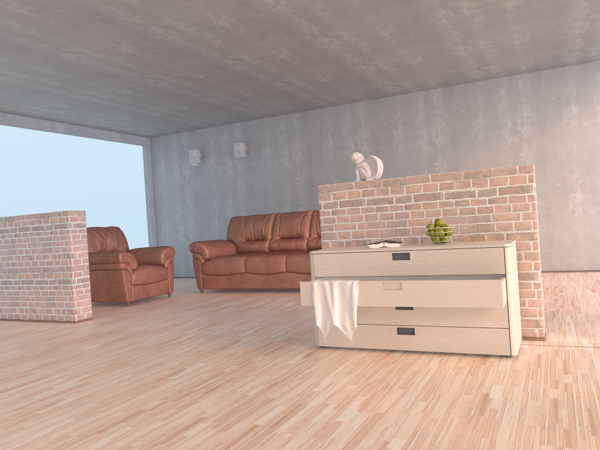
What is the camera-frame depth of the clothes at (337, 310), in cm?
297.4
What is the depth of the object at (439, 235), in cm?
313.7
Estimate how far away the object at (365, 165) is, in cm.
365.9
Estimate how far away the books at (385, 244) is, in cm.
322.6
